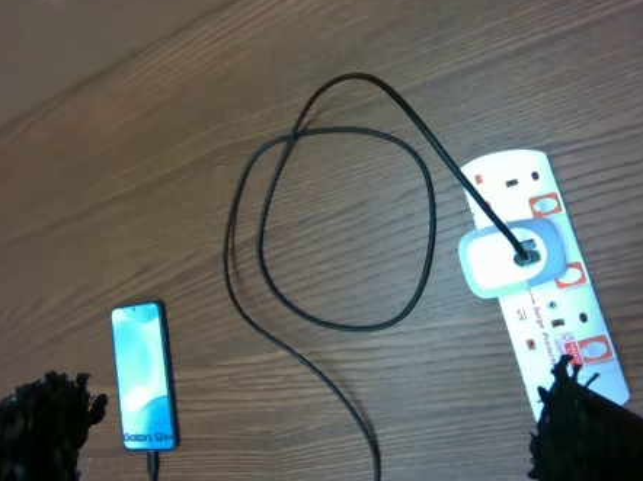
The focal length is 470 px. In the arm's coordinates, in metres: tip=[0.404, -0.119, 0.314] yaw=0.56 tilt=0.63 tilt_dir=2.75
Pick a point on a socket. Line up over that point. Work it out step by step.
Socket: pixel (547, 284)
Spot straight below the gripper: (470, 297)
Gap right in the picture: about 0.058 m
Gap up in the picture: about 0.013 m
Picture right, in the arm's axes = (cos(yaw), sin(yaw)) = (cos(0.56), sin(0.56)) = (0.847, 0.531)
Picture up, in the arm's axes = (-sin(yaw), cos(yaw)) = (-0.531, 0.847)
Move = gap right * picture right + gap up * picture up = 0.058 * (0.847, 0.531) + 0.013 * (-0.531, 0.847) = (0.042, 0.042) m
Target = tip + move = (0.404, -0.119) + (0.042, 0.042) = (0.446, -0.077) m
Distance to move = sqrt(0.042^2 + 0.042^2) = 0.059 m
Already lined up (within 0.02 m)? 0.059 >= 0.02, so no
